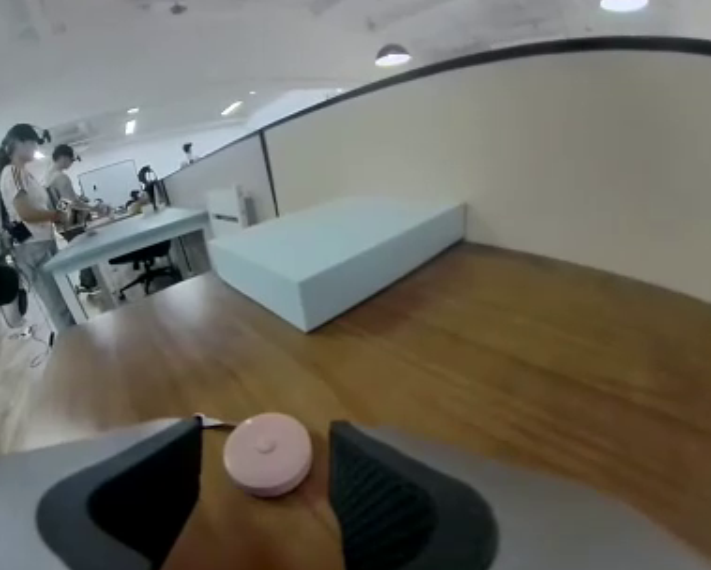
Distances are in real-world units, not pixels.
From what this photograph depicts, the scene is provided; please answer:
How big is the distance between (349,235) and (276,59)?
183.23 inches

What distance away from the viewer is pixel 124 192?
344.3cm

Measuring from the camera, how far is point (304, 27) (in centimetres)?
350.0

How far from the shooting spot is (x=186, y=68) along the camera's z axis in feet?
8.717

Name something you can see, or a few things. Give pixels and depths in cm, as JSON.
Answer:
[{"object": "pink disc", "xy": [271, 454], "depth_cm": 14.1}]

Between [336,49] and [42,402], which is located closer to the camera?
[42,402]

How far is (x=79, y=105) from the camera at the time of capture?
1935mm

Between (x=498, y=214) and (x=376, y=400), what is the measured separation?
0.341 meters

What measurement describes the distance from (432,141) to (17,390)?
2.404 meters

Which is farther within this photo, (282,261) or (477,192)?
(477,192)

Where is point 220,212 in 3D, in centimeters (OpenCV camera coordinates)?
(-51.7, -29.0, 99.8)

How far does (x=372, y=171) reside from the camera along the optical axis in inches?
21.00

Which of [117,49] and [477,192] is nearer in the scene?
[477,192]

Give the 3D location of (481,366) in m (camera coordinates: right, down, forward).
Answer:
(0.098, 0.061, 0.218)

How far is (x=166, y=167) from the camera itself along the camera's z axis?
12.638 feet

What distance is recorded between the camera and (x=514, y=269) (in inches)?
14.20

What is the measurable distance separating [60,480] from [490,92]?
0.495 meters

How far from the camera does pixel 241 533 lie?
4.22 inches
